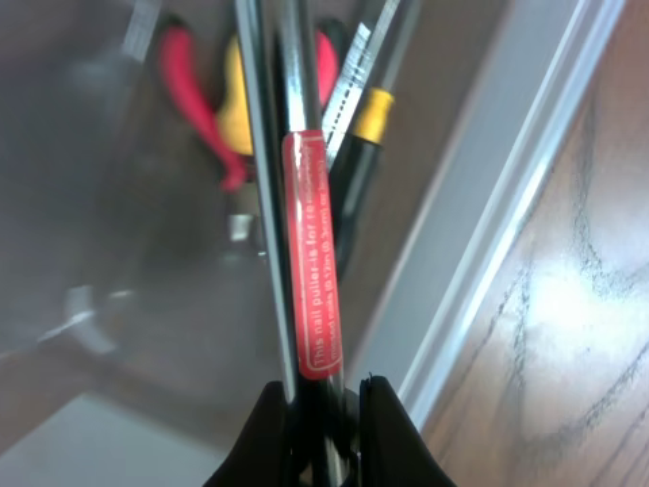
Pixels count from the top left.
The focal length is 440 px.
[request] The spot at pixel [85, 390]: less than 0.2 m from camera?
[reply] no
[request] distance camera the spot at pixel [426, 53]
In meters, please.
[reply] ~0.204 m
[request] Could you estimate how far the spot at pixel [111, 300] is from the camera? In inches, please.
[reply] ~9.4 in
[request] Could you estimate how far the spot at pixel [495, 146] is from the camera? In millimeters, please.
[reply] ~206 mm
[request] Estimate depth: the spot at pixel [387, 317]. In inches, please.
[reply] ~8.8 in
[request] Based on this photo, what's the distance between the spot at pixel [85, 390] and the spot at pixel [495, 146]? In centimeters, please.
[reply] ~25.3 cm
